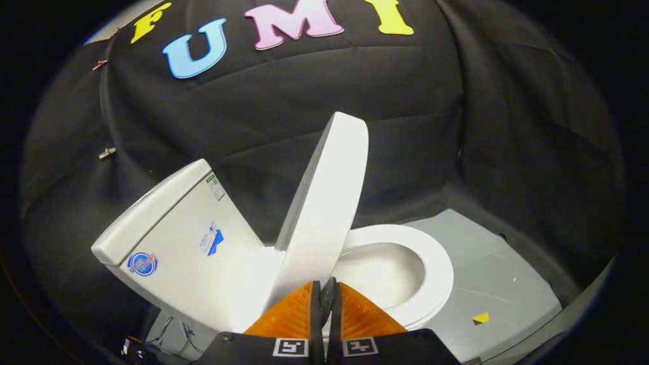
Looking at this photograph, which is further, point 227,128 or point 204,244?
point 227,128

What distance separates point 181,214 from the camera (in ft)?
0.984

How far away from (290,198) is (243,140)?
1.171 ft

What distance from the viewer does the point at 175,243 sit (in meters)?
0.269

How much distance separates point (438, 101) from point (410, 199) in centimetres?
56.9

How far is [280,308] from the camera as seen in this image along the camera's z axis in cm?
9.5

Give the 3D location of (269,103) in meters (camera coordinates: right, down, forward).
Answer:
(-0.205, -0.342, 0.721)

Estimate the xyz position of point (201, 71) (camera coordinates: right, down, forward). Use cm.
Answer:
(-49.4, -52.6, 62.3)

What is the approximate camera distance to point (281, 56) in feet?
2.099

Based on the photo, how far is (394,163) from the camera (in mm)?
893

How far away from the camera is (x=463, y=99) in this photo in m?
0.760

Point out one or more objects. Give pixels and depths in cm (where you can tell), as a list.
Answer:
- tank (180, 234): 28.5 cm
- toilet (213, 260): 33.5 cm
- open seat (433, 266)
- bowl (382, 273)

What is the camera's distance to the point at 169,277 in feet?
0.747

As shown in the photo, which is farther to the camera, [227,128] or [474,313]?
[227,128]

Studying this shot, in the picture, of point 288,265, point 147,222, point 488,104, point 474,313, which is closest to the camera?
point 288,265

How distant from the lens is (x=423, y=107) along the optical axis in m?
0.776

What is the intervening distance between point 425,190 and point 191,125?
3.755 feet

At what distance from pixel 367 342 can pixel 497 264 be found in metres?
0.811
